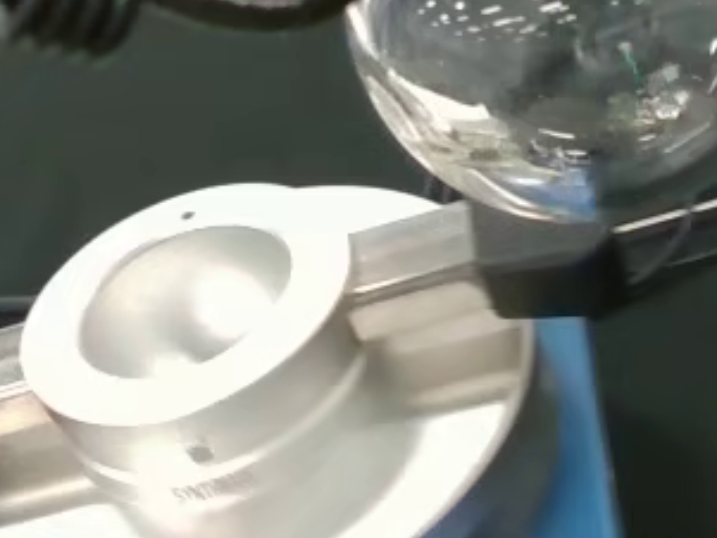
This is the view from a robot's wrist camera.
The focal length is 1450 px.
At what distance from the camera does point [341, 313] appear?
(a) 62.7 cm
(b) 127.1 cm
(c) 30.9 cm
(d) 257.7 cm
c
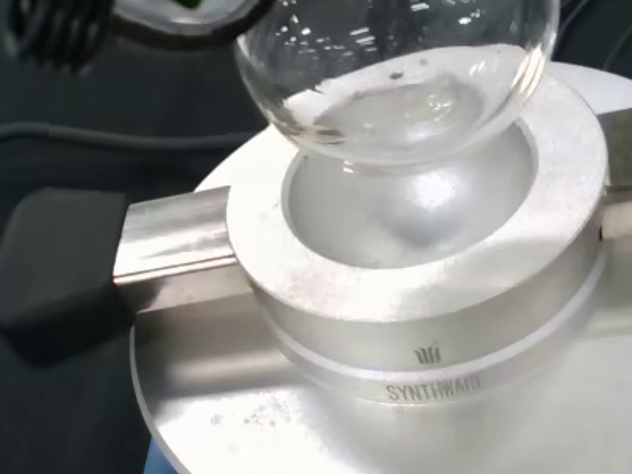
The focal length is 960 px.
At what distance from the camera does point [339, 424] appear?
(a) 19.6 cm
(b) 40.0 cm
a
